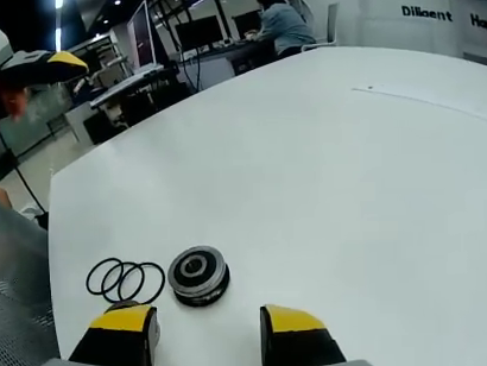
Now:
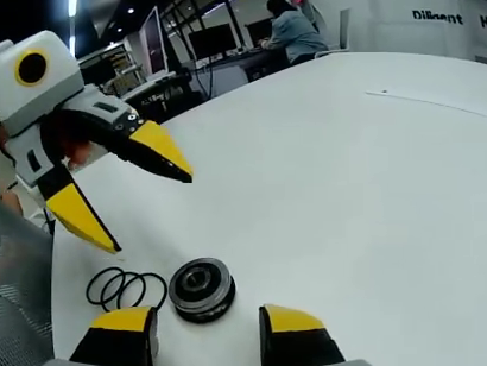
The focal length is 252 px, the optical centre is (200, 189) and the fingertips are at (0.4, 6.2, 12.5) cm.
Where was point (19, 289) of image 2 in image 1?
[15, 284]
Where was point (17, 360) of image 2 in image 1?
[20, 354]
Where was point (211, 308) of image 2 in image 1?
[207, 293]
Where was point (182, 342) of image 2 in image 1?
[180, 326]
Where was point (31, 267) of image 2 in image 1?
[25, 262]
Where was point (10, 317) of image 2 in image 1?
[9, 313]
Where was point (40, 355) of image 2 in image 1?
[42, 347]
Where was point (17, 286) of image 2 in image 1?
[12, 282]
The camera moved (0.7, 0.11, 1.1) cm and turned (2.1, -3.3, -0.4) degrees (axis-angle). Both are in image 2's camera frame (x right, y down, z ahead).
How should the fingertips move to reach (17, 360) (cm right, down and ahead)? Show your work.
Same point in image 1: (20, 354)
Lens distortion: too large to triangulate
Estimated depth: about 13.4 cm
Right of the camera: about -15.8 cm
Down from the camera: about 14.8 cm
From the fingertips = (right, down, depth) - fingertips = (-15.8, 14.8, 13.4) - (0.4, 6.2, 12.5) = (-16.2, 8.6, 0.9) cm
Between the fingers? no
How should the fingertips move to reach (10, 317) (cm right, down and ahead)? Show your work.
Same point in image 1: (9, 313)
Lens distortion: too large to triangulate
Estimated depth: about 16.9 cm
Right of the camera: about -18.6 cm
Down from the camera: about 12.6 cm
From the fingertips = (right, down, depth) - fingertips = (-18.6, 12.6, 16.9) - (0.4, 6.2, 12.5) = (-19.0, 6.4, 4.4) cm
Between the fingers? no
